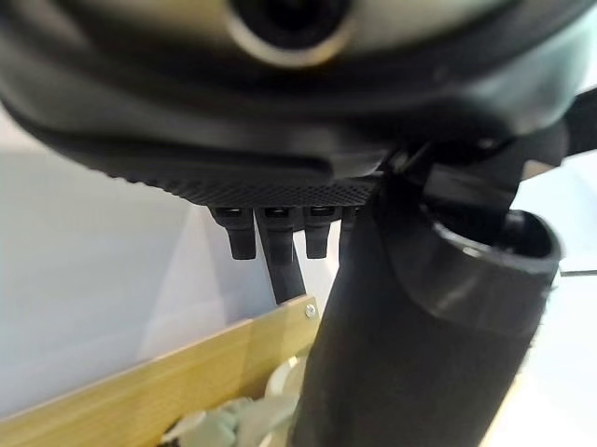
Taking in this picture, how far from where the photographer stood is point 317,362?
8.4cm

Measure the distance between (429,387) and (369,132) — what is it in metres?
0.059

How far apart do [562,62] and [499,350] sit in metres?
0.057

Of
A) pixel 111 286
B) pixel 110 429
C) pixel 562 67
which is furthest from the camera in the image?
pixel 111 286

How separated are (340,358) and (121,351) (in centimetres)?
17.1

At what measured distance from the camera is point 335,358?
77 millimetres

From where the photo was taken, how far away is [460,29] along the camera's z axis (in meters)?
0.039

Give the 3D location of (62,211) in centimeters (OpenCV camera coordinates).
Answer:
(-16.2, -1.5, 18.0)

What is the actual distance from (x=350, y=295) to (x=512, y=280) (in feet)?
0.113

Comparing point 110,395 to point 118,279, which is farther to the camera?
point 118,279

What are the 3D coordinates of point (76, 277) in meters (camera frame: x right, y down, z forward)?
(-0.148, 0.027, 0.176)

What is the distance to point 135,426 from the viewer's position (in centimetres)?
15.2

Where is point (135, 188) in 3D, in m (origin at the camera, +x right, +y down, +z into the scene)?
(-0.132, -0.035, 0.209)

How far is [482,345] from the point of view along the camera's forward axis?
0.203ft

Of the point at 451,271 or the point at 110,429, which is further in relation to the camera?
the point at 110,429

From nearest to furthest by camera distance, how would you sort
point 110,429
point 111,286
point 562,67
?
point 562,67 → point 110,429 → point 111,286

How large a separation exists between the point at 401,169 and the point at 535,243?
0.116 feet

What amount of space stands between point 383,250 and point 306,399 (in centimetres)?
5.9

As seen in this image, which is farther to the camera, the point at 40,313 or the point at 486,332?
the point at 40,313

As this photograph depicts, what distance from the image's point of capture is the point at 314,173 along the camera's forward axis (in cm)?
6.4

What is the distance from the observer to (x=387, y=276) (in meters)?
0.061

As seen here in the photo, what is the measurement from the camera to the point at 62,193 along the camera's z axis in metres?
0.183

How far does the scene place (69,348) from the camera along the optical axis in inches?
6.47
